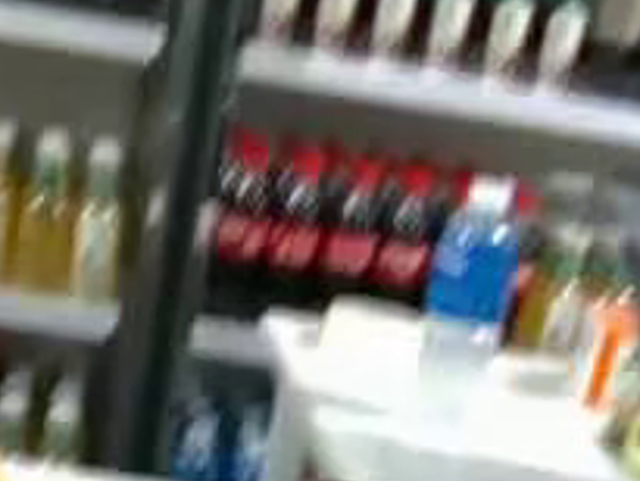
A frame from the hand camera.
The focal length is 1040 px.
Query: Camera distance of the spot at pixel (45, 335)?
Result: Maybe 4.9 feet.
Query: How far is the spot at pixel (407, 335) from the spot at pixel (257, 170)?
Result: About 1.2 feet apart.
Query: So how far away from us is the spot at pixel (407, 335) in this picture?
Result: Somewhere near 3.6 feet.
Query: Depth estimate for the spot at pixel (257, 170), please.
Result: 4.4 feet or so.
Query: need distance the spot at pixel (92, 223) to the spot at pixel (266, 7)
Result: roughly 1.1 feet
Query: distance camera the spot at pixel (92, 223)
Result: 4.2 feet, roughly.
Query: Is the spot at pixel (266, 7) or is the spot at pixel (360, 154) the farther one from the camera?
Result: The spot at pixel (360, 154).
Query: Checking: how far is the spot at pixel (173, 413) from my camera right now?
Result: About 4.1 feet from the camera.
